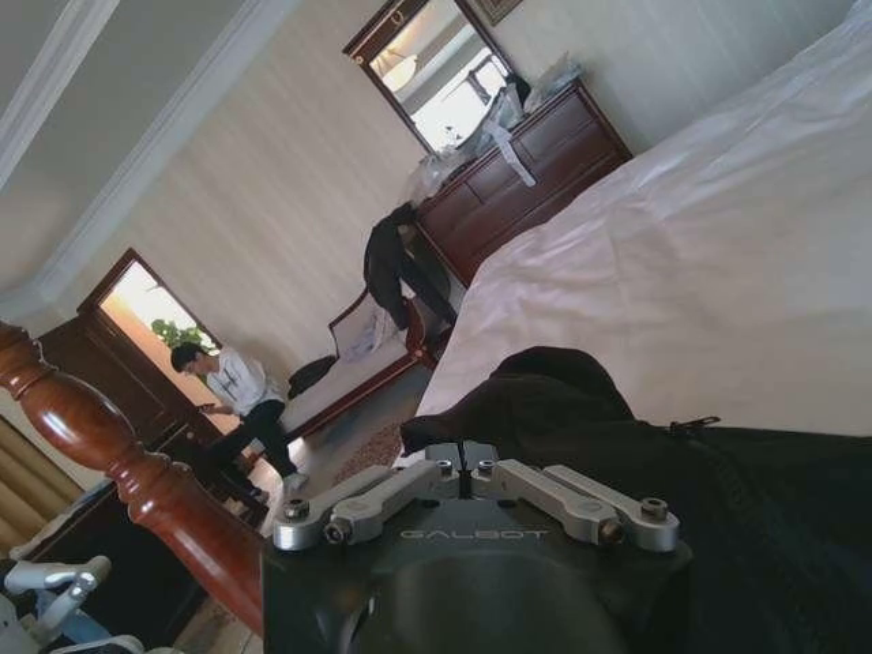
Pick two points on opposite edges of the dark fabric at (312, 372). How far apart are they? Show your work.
True span ~ 42.1 cm
Edges: (291, 387), (335, 357)
Span in the image = sqrt((335 - 291)**2 + (387 - 357)**2) = 53 px
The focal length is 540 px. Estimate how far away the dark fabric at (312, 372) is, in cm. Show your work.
Distance from the camera = focal length * true span / span in the image = 540 * 42.1 / 53 = 428.9 cm
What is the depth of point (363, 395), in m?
3.43
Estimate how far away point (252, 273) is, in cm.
412.7
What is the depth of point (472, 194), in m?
3.01
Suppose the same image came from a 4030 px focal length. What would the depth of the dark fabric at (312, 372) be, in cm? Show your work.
Distance from the camera = focal length * true span / span in the image = 4030 * 42.1 / 53 = 3201.2 cm
